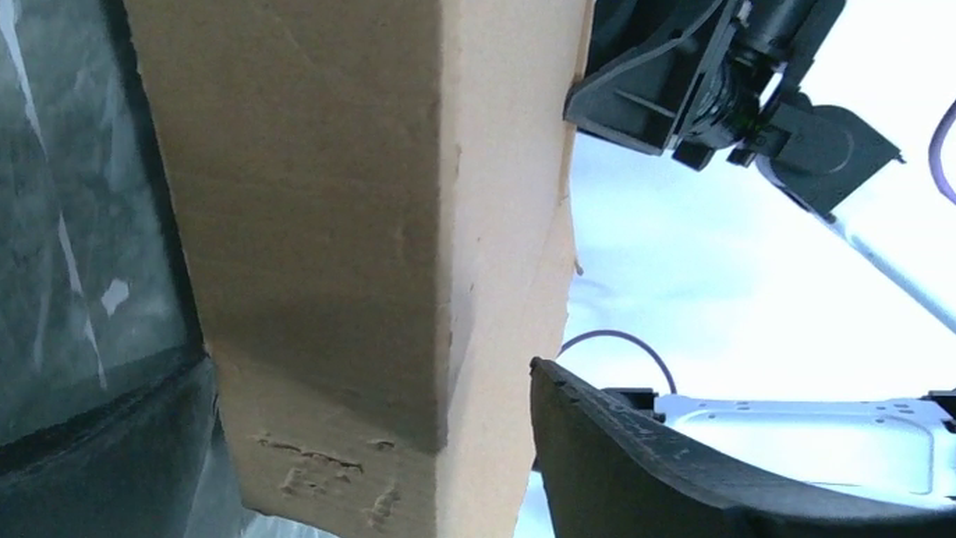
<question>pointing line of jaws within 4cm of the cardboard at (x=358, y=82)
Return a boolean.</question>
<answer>False</answer>
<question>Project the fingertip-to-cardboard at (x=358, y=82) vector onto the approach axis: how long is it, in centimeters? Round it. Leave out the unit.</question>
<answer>1</answer>
